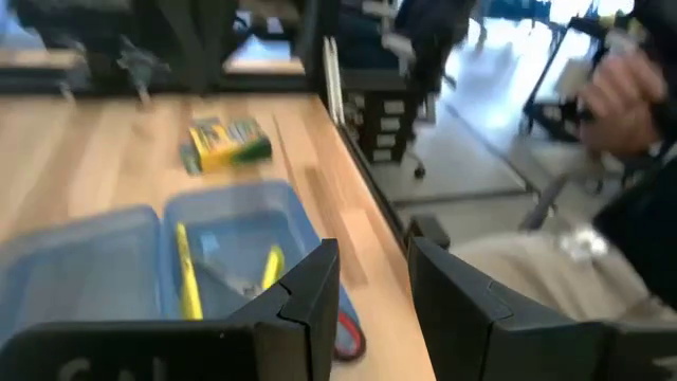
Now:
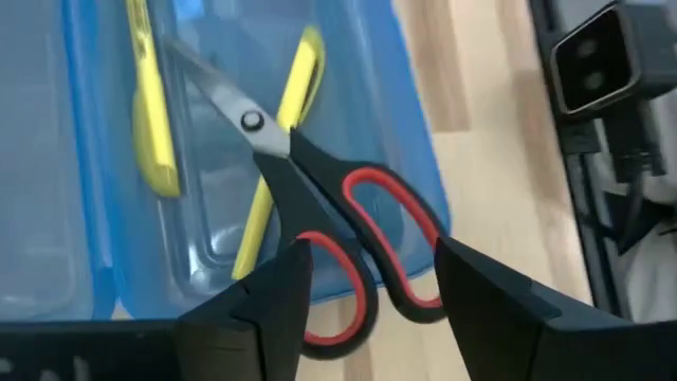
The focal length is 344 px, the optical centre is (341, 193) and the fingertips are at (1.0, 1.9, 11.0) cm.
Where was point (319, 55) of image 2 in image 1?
[281, 257]
